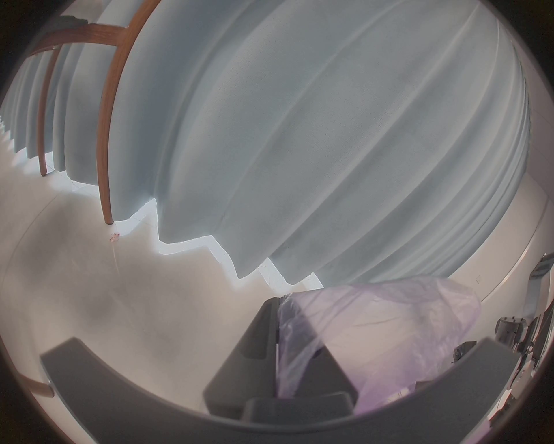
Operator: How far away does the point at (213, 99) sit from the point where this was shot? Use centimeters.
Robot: about 15.0 centimeters
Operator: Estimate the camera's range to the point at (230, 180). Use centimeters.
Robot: about 29.7 centimeters
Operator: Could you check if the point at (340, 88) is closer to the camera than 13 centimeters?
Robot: no
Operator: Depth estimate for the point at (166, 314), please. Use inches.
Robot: about 9.4 inches
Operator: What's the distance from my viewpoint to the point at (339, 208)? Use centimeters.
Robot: about 33.6 centimeters
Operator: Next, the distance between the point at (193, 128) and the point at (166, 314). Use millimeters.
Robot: about 346 millimeters
